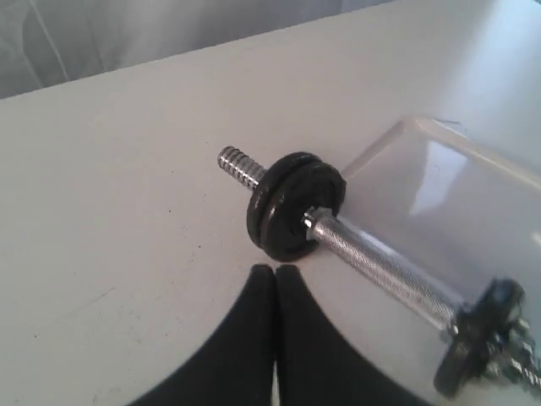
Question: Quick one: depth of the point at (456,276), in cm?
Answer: 36.9

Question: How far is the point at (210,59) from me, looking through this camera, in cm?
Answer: 58.0

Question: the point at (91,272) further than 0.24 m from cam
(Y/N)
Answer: Y

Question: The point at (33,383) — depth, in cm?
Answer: 29.4

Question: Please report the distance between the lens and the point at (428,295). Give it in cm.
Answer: 30.1

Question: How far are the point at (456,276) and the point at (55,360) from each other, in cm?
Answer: 32.9

